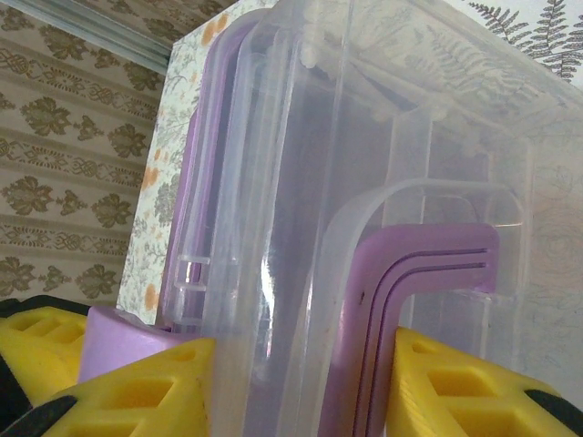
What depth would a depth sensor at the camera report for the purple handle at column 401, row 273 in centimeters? 8.4
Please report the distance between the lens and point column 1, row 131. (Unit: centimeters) 57.7
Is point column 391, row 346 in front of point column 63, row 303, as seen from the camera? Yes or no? yes
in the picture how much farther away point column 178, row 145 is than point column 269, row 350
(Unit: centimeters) 46.4
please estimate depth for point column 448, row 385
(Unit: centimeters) 7.2
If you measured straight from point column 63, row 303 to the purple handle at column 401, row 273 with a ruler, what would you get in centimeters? 14.4
